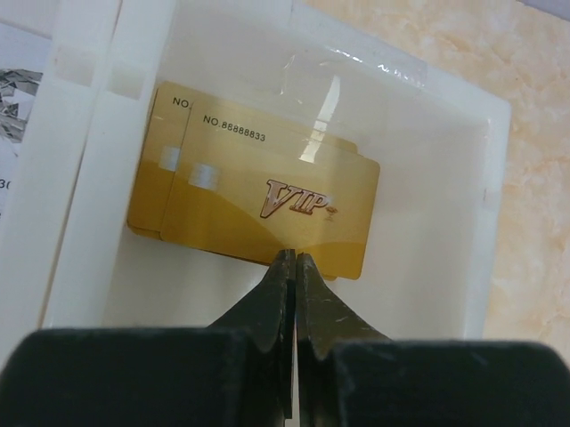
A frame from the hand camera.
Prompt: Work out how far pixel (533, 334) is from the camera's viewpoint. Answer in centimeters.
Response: 24.2 cm

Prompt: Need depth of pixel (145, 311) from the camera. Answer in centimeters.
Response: 15.5 cm

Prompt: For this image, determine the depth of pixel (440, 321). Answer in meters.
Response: 0.125 m

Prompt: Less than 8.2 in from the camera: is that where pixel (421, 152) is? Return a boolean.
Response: True

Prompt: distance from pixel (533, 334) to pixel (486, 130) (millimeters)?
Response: 185 mm

